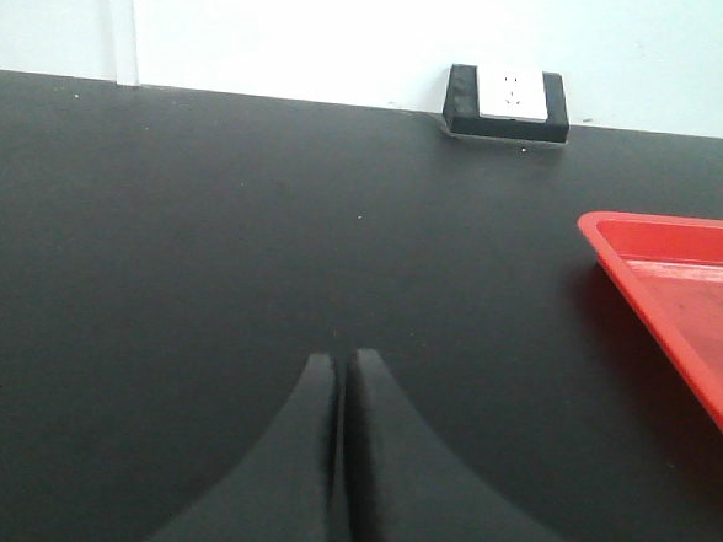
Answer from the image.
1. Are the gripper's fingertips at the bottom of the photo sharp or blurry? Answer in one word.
Blurry
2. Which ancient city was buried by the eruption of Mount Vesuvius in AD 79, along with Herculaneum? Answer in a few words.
Pompeii
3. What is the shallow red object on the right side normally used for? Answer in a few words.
Holding or carrying items
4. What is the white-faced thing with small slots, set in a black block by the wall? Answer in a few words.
A power socket
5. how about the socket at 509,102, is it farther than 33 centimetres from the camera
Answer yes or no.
Yes.
